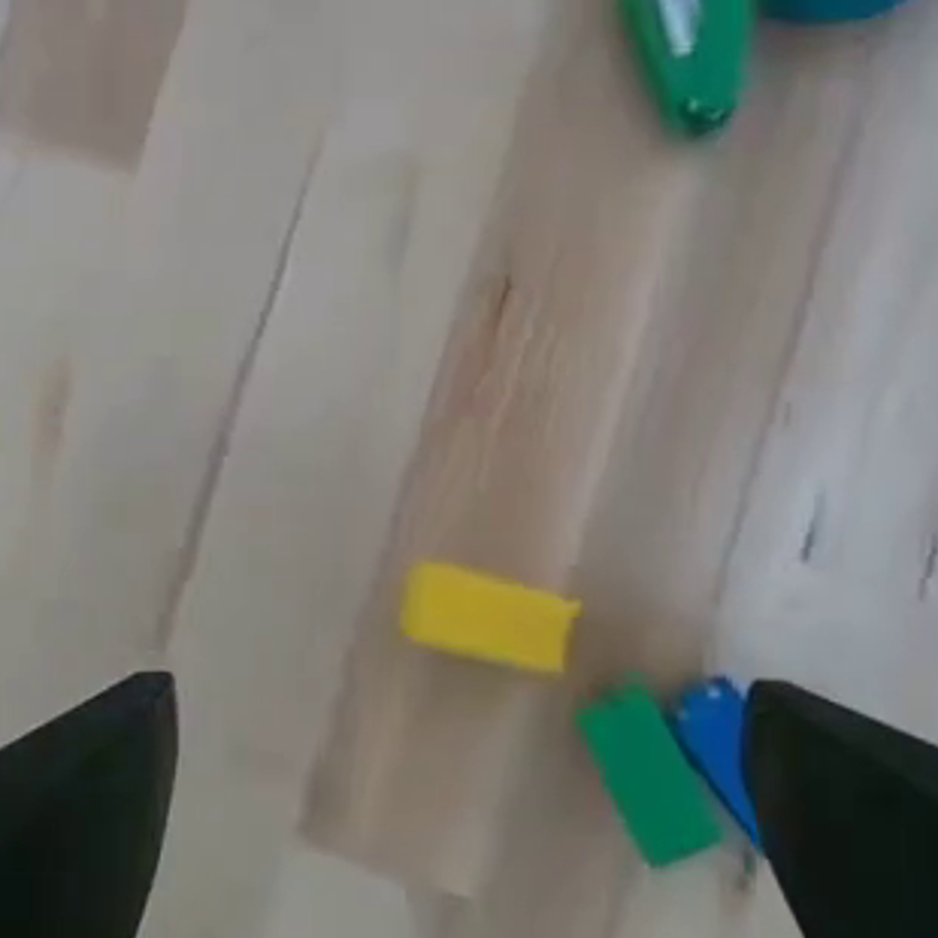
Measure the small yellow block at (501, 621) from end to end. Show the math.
Actual size: about 3.7 cm
Opposite edges: (406, 598), (568, 638)
Apparent size = sqrt((568 - 406)^2 + (638 - 598)^2) = 167 px
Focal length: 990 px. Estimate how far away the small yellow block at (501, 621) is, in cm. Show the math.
Depth = focal length * actual size / apparent size = 990 * 3.7 / 167 = 21.9 cm
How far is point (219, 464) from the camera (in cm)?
24.1
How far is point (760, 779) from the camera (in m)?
0.103
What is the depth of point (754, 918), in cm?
22.3
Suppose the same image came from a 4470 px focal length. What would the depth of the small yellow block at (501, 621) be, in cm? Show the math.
Depth = focal length * actual size / apparent size = 4470 * 3.7 / 167 = 99.0 cm
